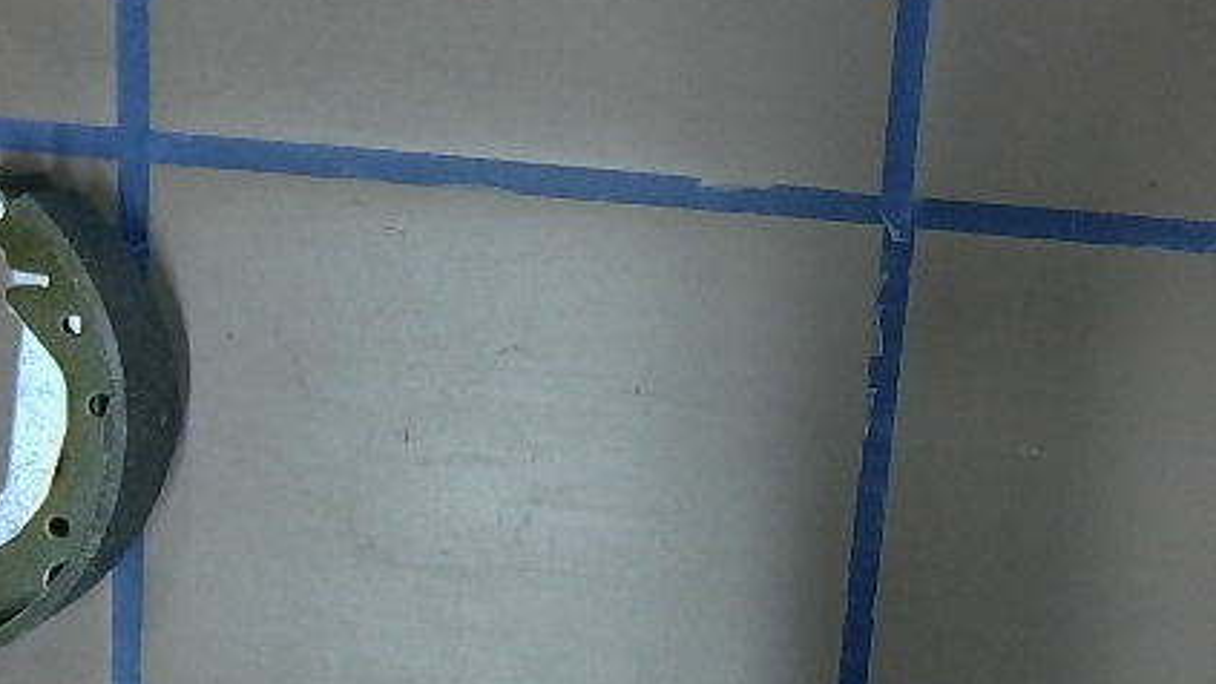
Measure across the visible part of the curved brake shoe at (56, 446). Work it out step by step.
Physical size ~ 13.2 cm
Endpoints: (37, 621), (84, 198)
Apparent size = sqrt((84 - 37)**2 + (621 - 198)**2) = 426 px
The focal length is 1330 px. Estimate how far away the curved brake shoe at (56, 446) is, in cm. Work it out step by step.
Distance from the camera = focal length * physical size / apparent size = 1330 * 13.2 / 426 = 41.2 cm
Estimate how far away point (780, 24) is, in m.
0.410
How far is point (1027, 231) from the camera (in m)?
0.421
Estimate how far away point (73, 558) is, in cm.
41.4
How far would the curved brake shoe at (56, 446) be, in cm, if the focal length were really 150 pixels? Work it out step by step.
Distance from the camera = focal length * physical size / apparent size = 150 * 13.2 / 426 = 4.6 cm
